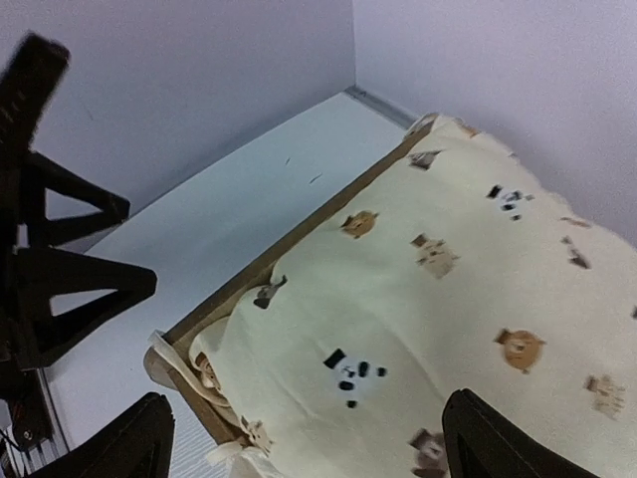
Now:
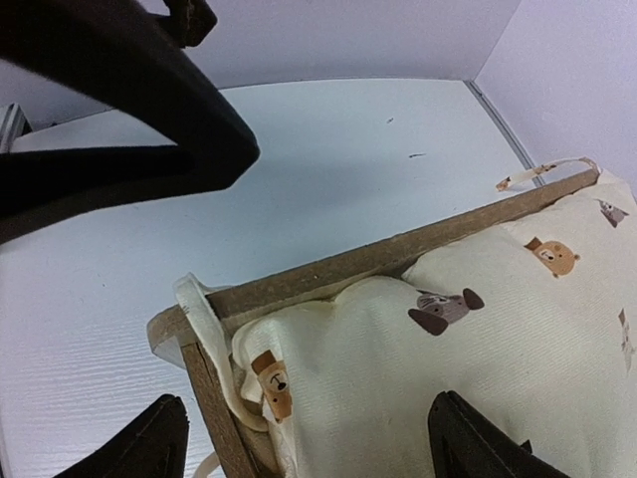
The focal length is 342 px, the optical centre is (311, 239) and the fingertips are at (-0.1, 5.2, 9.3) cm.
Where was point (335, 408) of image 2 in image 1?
[227, 365]
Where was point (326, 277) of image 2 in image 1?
[218, 301]
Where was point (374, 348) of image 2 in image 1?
[241, 327]
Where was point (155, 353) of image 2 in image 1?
[154, 380]
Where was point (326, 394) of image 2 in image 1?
[223, 360]
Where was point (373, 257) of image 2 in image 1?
[242, 279]
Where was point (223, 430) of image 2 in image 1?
[202, 409]
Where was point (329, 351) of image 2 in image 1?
[222, 338]
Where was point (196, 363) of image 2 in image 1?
[177, 378]
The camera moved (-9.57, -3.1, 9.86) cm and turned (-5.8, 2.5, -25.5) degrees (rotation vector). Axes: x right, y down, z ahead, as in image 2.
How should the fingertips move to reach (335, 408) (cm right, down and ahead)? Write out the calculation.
Match in image 1: (227, 365)
Lens distortion: too large to triangulate
Estimated depth ≈ 10.8 cm
Right of the camera ≈ 0.8 cm
Down from the camera ≈ 5.8 cm
From the fingertips = (right, down, depth) − fingertips = (0.8, 5.8, 10.8) − (-0.1, 5.2, 9.3) = (0.9, 0.6, 1.5) cm
If I closed now, would that point be between the fingertips? maybe
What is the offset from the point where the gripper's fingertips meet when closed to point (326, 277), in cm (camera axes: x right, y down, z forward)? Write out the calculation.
Match in image 1: (218, 301)
Lens distortion: small
Without the rotation = (218, 301) rotated by (5.8, -2.5, 25.5) degrees = (193, 218)
Disparity in x = 193 − 326 = -133 px
Pixels from centre = 193 − 311 = -118 px
Depth = (focal length × move right − pixels from centre × move ahead) ÷ disparity = (342 × (-9.57) − (-118) × 9.86) ÷ (-133) = (-3272.94 − (-1163.48)) ÷ (-133) = -2109.46 ÷ (-133) = 15.9 cm
Right of the camera = (x − centre x) × depth ÷ focal length = (326 − 311) × 15.9 ÷ 342 = 0.7 cm
Down from the camera = (y − centre y) × depth ÷ focal length = (277 − 239) × 15.9 ÷ 342 = 1.8 cm
From the fingertips = (right, down, depth) − fingertips = (0.7, 1.8, 15.9) − (-0.1, 5.2, 9.3) = (0.8, -3.4, 6.6) cm
If I closed now, would that point be between the fingertips? no
